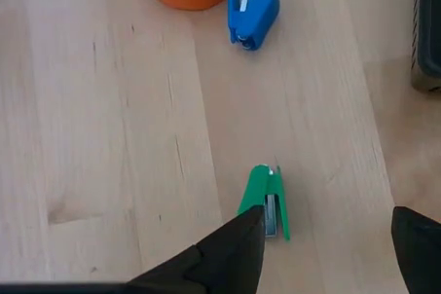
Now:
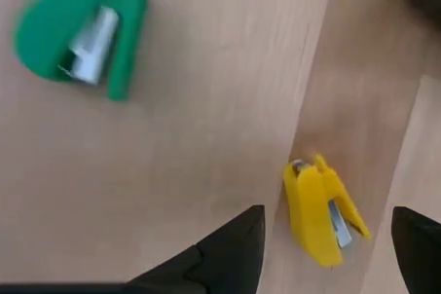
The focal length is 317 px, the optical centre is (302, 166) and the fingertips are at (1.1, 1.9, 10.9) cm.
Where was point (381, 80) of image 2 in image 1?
[435, 147]
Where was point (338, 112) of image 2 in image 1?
[418, 181]
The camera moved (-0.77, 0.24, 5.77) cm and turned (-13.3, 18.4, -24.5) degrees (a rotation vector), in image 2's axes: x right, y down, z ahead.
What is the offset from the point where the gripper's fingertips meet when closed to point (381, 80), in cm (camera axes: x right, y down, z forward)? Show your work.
Same point in image 1: (435, 147)
Lens distortion: small
Corrected for the turn = (435, 147) rotated by (13.3, -18.4, 24.5) degrees = (342, 111)
Shift in x = 342 - 381 = -39 px
Pixels from centre = 342 - 302 = 40 px
Depth = (focal length · move right - pixels from centre · move ahead) / shift = (317 · (-0.77) - 40 · 5.77) / (-39) = (-244.09 - 230.8) / (-39) = -474.89 / (-39) = 12.2 cm
Right of the camera = (x - centre x) · depth / focal length = (381 - 302) · 12.2 / 317 = 3.0 cm
Down from the camera = (y - centre y) · depth / focal length = (80 - 166) · 12.2 / 317 = -3.3 cm
From the fingertips = (right, down, depth) - fingertips = (3.0, -3.3, 12.2) - (1.1, 1.9, 10.9) = (1.9, -5.2, 1.3) cm
Between the fingers? no
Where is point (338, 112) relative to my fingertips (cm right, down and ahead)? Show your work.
Same point in image 1: (418, 181)
Lens distortion: small
Corrected for the turn = (418, 181) rotated by (13.3, -18.4, 24.5) degrees = (314, 133)
Shift in x = 314 - 338 = -24 px
Pixels from centre = 314 - 302 = 12 px
Depth = (focal length · move right - pixels from centre · move ahead) / shift = (317 · (-0.77) - 12 · 5.77) / (-24) = (-244.09 - 69.24) / (-24) = -313.33 / (-24) = 13.1 cm
Right of the camera = (x - centre x) · depth / focal length = (338 - 302) · 13.1 / 317 = 1.5 cm
Down from the camera = (y - centre y) · depth / focal length = (112 - 166) · 13.1 / 317 = -2.2 cm
From the fingertips = (right, down, depth) - fingertips = (1.5, -2.2, 13.1) - (1.1, 1.9, 10.9) = (0.4, -4.1, 2.2) cm
Between the fingers? no
